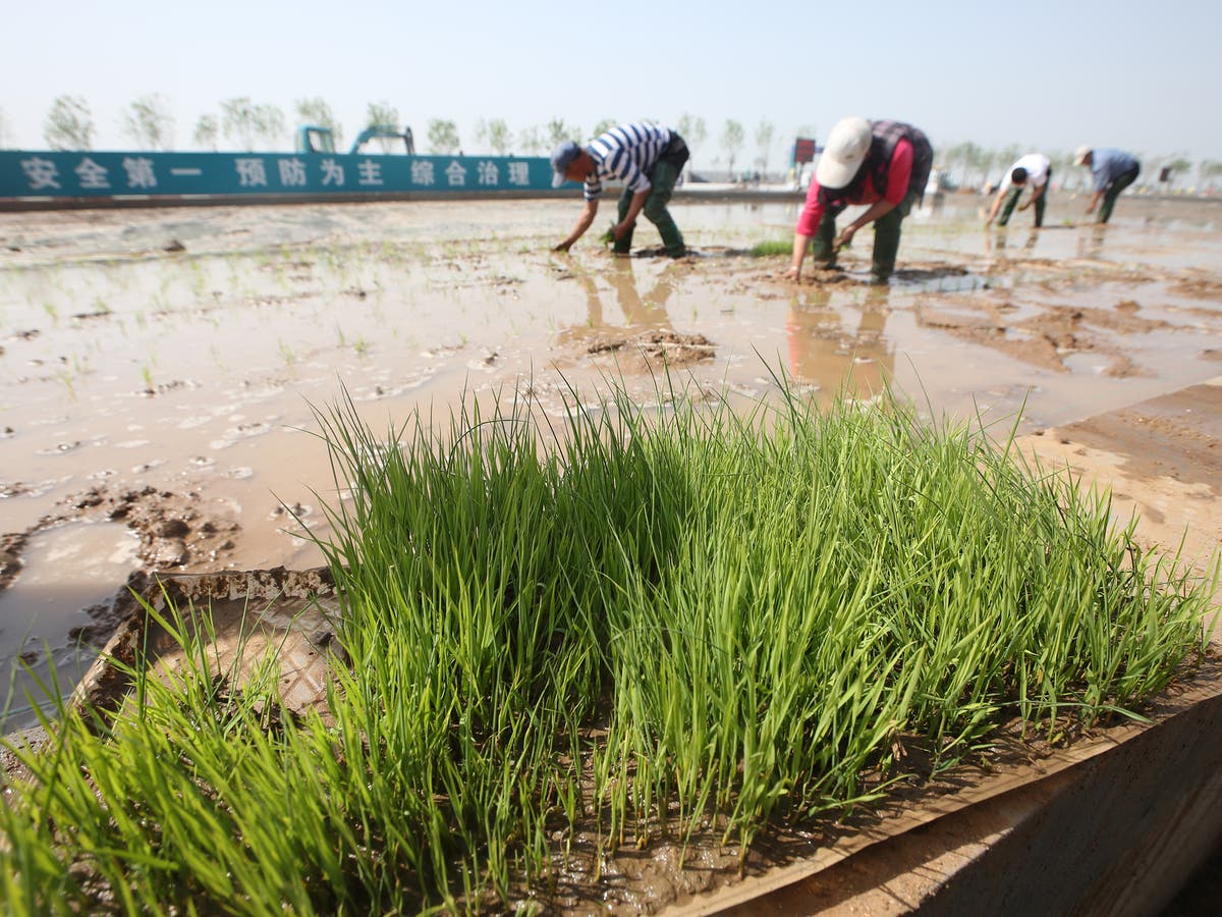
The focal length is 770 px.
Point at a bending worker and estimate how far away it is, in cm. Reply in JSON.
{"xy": [863, 181], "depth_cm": 420.2}
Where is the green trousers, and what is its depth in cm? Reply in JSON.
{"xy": [880, 237], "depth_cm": 438.4}
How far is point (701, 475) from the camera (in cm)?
161.5
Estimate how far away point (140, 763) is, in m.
1.260
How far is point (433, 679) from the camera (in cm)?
139.5
